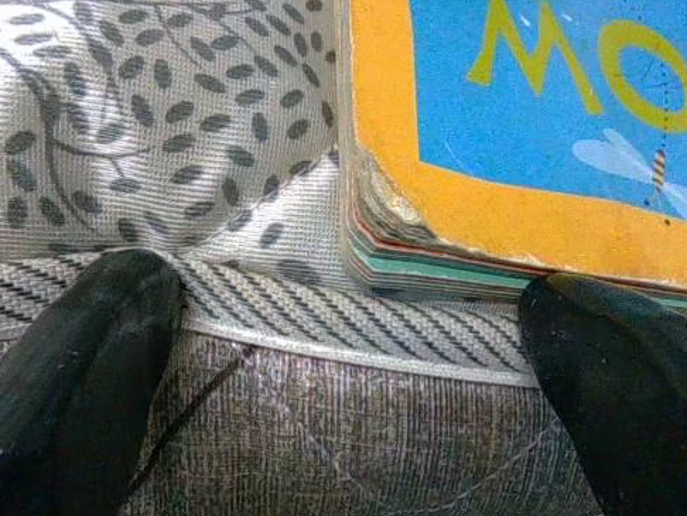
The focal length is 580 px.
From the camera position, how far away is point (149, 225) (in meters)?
0.100

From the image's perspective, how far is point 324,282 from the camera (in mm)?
102

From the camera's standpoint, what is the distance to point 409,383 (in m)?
0.098

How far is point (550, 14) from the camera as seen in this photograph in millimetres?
119

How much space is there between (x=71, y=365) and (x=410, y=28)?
0.079 m

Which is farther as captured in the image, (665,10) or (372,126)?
(665,10)

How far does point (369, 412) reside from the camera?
9.6 cm

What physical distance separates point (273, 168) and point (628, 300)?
64mm

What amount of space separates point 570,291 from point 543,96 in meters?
0.043

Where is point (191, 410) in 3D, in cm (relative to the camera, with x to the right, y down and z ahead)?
(-2.5, 2.5, 9.1)

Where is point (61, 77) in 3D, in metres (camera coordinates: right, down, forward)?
(-0.049, -0.032, 0.097)

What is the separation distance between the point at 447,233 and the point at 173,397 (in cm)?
5.1

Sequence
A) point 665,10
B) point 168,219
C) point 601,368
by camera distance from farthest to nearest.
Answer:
point 665,10 → point 168,219 → point 601,368

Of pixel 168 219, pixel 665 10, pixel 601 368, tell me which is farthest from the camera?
pixel 665 10

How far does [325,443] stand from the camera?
0.305ft

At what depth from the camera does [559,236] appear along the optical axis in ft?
0.324

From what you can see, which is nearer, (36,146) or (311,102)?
(36,146)

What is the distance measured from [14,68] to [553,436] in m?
0.115

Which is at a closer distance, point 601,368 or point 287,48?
point 601,368

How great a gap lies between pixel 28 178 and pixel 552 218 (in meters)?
0.090

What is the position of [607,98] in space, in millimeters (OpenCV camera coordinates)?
(54, -33, 118)

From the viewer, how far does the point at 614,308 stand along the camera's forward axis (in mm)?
79

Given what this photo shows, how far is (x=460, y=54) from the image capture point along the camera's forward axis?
106 mm
